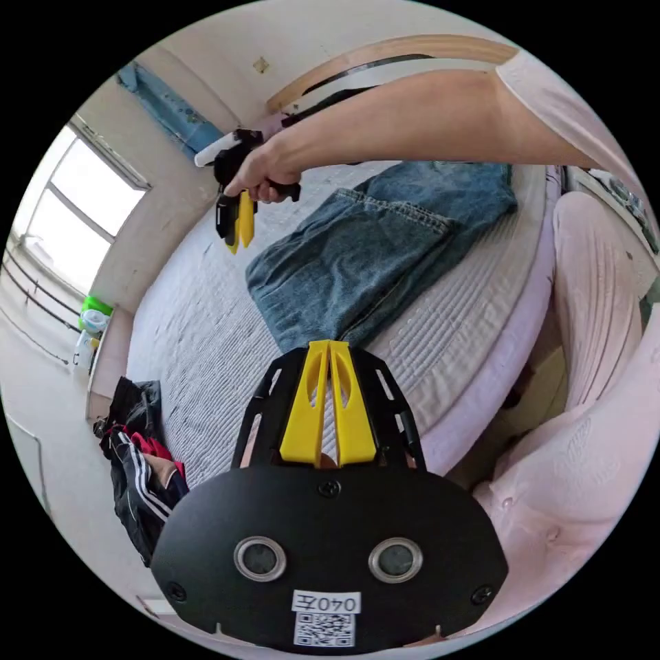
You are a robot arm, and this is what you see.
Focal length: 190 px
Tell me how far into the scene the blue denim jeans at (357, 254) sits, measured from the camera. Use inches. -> 10.0
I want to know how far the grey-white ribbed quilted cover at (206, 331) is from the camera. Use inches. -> 17.0
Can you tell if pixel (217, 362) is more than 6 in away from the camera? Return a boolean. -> true
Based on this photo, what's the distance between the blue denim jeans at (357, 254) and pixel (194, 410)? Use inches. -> 17.3
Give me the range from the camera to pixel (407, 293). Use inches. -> 8.9
